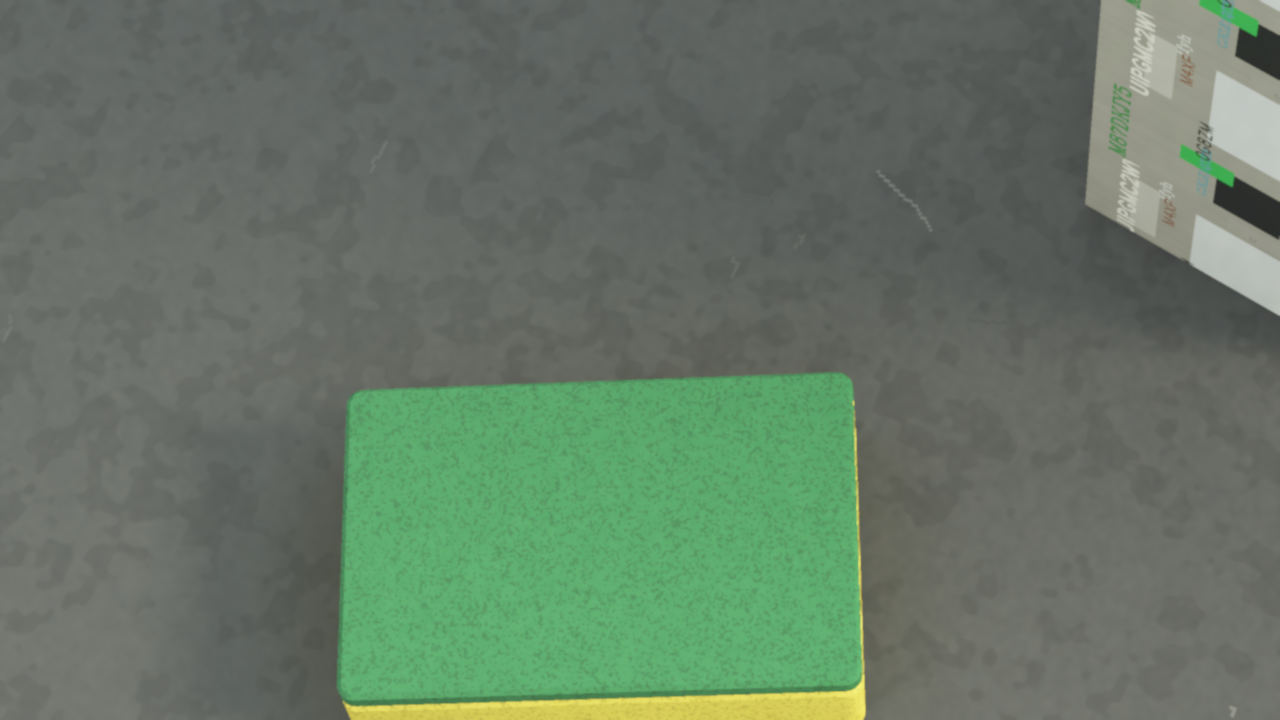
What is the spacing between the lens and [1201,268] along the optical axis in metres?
0.789

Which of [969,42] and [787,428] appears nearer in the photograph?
[787,428]

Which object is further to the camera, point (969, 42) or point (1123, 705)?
point (969, 42)

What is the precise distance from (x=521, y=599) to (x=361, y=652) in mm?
35

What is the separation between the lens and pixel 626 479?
748 mm

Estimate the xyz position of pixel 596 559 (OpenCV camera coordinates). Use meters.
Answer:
(-0.009, 0.042, 0.740)

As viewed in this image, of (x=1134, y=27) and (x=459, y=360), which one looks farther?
(x=459, y=360)

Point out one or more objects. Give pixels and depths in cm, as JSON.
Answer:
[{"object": "sponge", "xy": [603, 551], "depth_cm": 74.1}]

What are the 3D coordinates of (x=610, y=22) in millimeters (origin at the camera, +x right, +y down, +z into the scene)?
(-7, -80, 831)

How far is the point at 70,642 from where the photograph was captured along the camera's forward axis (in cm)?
77.4

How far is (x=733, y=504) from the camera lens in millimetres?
743

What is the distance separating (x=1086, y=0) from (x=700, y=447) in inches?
6.18

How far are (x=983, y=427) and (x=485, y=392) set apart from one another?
0.112 metres

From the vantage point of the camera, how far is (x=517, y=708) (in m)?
0.737

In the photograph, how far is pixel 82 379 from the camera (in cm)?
80.2

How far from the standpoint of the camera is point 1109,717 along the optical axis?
748mm

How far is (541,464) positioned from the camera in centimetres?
75.1

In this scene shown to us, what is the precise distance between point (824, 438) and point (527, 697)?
85mm
